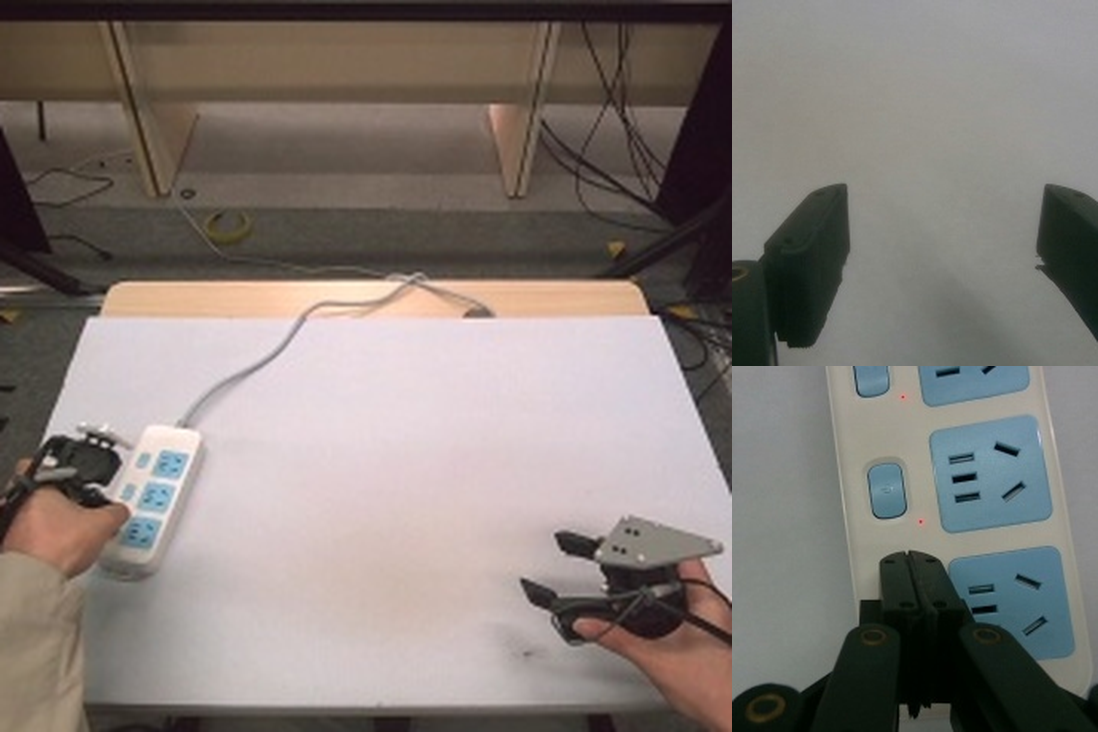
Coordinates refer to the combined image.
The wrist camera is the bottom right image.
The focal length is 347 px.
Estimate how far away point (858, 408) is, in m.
0.116
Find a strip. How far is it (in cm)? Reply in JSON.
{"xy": [987, 478], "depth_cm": 10.9}
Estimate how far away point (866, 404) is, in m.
0.116
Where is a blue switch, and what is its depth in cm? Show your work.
Position in the image: (887, 490)
Endpoints: (883, 463), (890, 517)
Apparent size = sqrt((890 - 883)**2 + (517 - 463)**2) = 54 px
Real size ~ 1.8 cm
Distance = focal length * real size / apparent size = 347 * 1.8 / 54 = 11.6 cm
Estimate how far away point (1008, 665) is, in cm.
6.3
